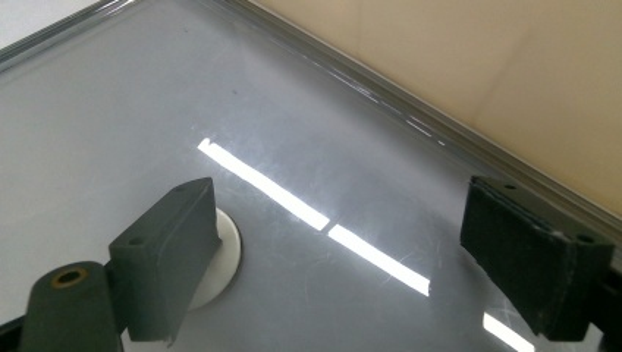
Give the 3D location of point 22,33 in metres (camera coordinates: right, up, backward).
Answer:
(-0.153, 0.076, -0.169)

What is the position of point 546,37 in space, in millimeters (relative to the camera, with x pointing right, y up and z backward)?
(62, 37, -84)

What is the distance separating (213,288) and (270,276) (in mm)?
18

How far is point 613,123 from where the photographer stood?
86mm

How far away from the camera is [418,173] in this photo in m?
0.119

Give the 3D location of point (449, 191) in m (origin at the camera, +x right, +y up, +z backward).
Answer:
(0.050, -0.006, -0.115)

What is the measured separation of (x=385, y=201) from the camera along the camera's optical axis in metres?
0.115

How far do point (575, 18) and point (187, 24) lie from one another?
164 mm

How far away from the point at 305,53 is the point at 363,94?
36 mm

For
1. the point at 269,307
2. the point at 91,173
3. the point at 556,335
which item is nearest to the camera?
the point at 556,335

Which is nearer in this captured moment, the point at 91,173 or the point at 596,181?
the point at 596,181

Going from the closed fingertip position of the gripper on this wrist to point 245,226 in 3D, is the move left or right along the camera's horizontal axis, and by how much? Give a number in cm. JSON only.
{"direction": "left", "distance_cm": 3.2}

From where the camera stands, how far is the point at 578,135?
0.310 ft

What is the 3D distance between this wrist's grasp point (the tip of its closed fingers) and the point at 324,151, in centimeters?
2.1

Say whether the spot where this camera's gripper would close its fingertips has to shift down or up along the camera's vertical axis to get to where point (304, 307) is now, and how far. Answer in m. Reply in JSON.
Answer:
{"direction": "down", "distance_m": 0.034}

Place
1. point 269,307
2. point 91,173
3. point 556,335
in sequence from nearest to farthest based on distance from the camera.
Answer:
point 556,335
point 269,307
point 91,173

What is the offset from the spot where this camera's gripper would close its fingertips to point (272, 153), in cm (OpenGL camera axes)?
(-2.4, 1.5, -1.4)

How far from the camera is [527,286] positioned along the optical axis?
0.067 metres

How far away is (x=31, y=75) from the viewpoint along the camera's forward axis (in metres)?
0.153

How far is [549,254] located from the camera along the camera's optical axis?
0.200 feet

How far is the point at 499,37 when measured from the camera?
0.303 ft

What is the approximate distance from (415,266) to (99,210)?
0.114 meters

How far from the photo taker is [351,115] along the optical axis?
0.134 m

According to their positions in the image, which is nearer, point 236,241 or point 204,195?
point 204,195

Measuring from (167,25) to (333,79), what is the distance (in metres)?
0.096

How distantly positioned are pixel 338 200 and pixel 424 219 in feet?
0.101

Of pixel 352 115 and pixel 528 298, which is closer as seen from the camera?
pixel 528 298
